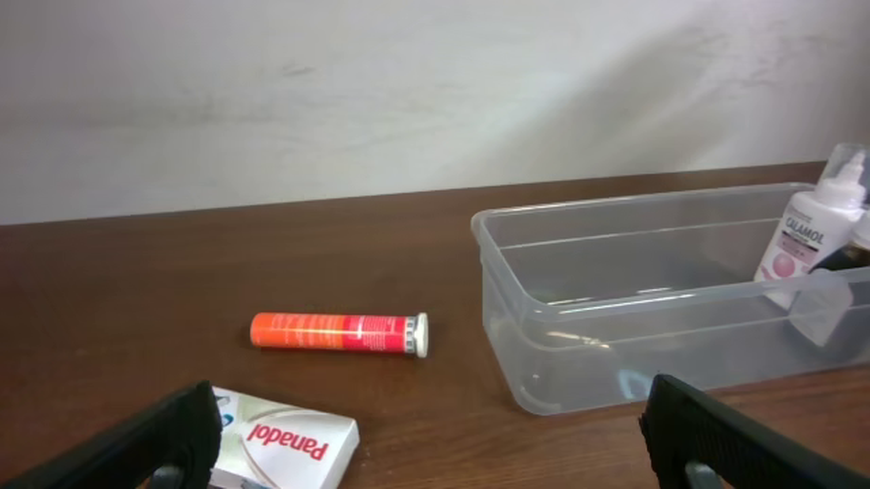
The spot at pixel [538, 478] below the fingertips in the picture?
Yes.
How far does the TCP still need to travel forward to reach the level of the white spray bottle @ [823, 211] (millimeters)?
Looks like 248 mm.
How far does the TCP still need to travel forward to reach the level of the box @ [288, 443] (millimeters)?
Looks like 104 mm.
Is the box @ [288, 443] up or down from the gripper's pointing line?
You'd move down.
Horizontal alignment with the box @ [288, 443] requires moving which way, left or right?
Left!
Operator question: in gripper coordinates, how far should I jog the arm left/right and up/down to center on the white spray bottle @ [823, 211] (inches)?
Go 11.9 in right and 2.1 in down.
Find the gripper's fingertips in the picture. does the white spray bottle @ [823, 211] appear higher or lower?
The white spray bottle @ [823, 211] is higher in the picture.
